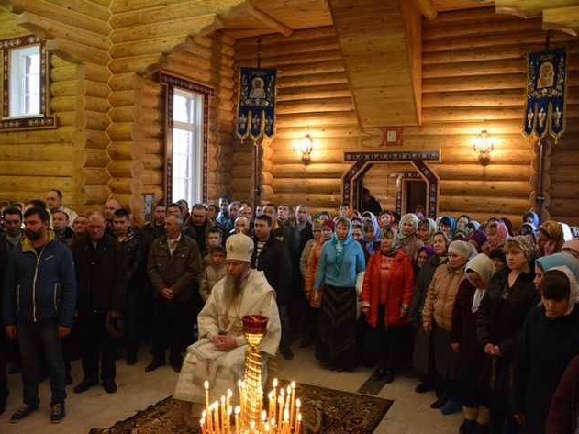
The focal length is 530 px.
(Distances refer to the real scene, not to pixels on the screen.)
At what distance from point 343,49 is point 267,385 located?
7.61 meters

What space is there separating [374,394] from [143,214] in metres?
6.64

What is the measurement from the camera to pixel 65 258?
499 centimetres

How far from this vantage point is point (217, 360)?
4.59 meters

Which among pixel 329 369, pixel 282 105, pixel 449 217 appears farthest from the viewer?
pixel 282 105

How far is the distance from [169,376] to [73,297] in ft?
5.51

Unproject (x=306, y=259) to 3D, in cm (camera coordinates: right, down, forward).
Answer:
(23, 58, 721)

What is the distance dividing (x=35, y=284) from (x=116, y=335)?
122 cm

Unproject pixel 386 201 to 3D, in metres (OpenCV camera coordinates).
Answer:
(3.35, -0.54, 18.08)

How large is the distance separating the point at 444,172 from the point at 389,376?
6.86m

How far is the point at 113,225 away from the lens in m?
7.07

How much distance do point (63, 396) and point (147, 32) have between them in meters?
6.39

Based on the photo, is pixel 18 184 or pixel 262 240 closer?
pixel 262 240

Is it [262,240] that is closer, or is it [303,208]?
[262,240]

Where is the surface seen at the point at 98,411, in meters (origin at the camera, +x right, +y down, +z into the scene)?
(-1.84, 1.88, 5.14)

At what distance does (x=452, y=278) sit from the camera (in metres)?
5.19

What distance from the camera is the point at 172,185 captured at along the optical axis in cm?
1215

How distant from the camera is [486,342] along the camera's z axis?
426cm

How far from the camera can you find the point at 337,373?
629 centimetres

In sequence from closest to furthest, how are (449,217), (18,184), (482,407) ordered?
(482,407)
(449,217)
(18,184)

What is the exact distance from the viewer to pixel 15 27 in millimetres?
10822

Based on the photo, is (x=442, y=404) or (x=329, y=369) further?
(x=329, y=369)

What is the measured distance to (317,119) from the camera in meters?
13.2
